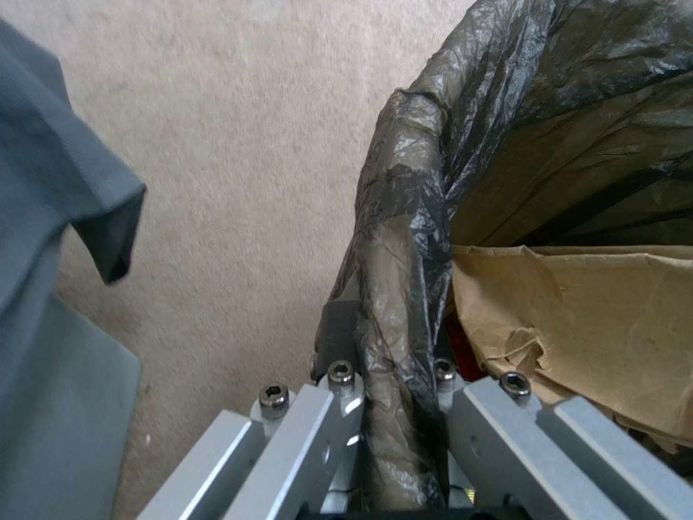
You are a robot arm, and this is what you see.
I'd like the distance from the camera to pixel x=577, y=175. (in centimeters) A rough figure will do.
21
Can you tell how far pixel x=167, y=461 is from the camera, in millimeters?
345
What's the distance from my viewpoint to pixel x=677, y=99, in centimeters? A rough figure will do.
17
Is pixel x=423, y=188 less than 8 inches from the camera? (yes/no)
Yes.
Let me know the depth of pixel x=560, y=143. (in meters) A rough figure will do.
0.20
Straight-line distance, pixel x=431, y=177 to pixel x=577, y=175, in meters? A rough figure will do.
0.14
